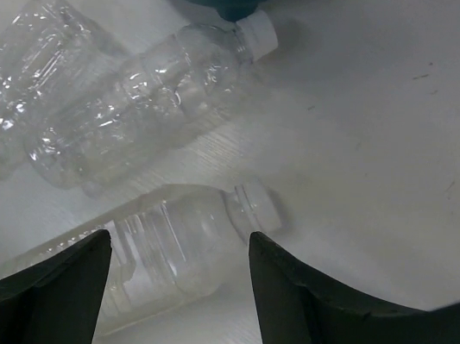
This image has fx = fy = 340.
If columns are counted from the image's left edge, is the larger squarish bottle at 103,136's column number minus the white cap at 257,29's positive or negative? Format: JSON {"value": "negative"}
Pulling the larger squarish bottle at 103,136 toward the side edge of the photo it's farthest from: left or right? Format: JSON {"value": "right"}
